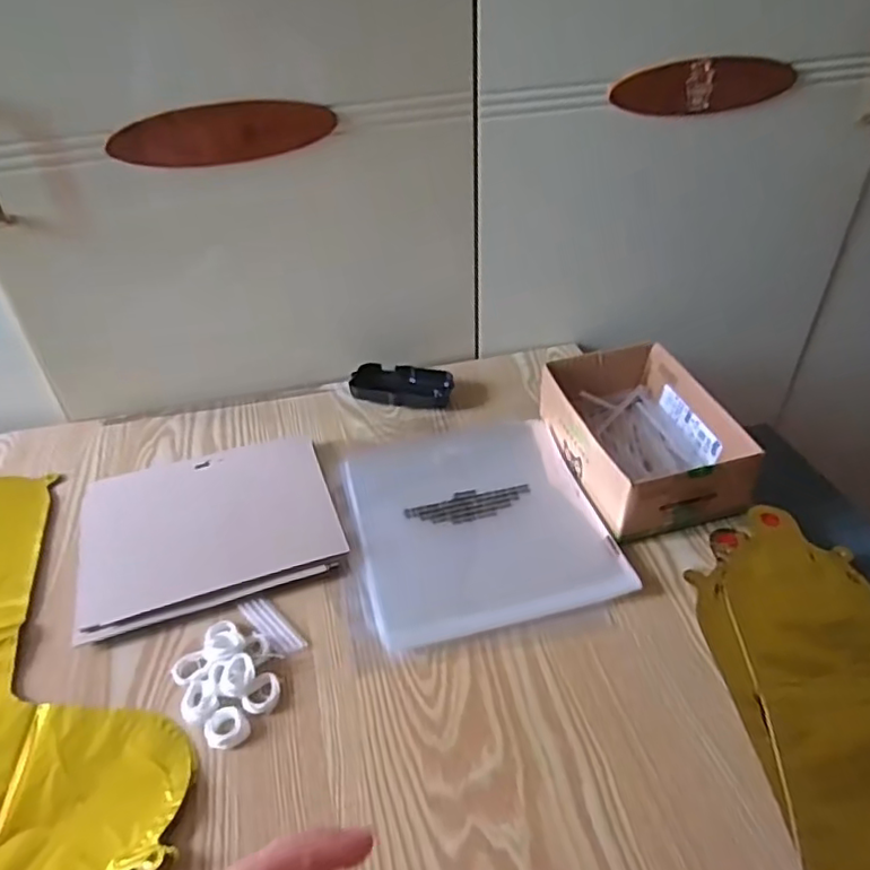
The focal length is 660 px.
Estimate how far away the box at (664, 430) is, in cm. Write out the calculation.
Edge pixels: (597, 351), (705, 523)
True size ~ 18.7 cm
Size in the image = sqrt((705 - 597)**2 + (523 - 351)**2) = 203 px
Distance from the camera = focal length * true size / size in the image = 660 * 18.7 / 203 = 60.8 cm
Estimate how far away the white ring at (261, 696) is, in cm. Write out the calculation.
Edge pixels: (261, 673), (261, 715)
True size ~ 2.9 cm
Size in the image = 715 - 673 = 42 px
Distance from the camera = focal length * true size / size in the image = 660 * 2.9 / 42 = 45.6 cm
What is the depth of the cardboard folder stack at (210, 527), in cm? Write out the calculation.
Edge pixels: (76, 576), (332, 500)
True size ~ 23.0 cm
Size in the image = sqrt((332 - 76)**2 + (576 - 500)**2) = 267 px
Distance from the camera = focal length * true size / size in the image = 660 * 23.0 / 267 = 56.9 cm
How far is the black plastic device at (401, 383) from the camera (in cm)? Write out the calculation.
Edge pixels: (349, 380), (452, 392)
True size ~ 11.4 cm
Size in the image = sqrt((452 - 349)**2 + (392 - 380)**2) = 104 px
Distance from the camera = focal length * true size / size in the image = 660 * 11.4 / 104 = 72.3 cm
